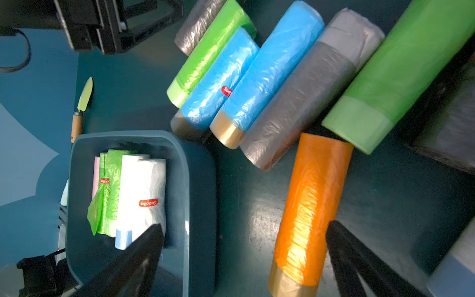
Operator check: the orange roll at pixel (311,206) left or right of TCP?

Right.

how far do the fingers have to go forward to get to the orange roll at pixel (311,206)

44 mm.

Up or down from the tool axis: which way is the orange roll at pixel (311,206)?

Down.

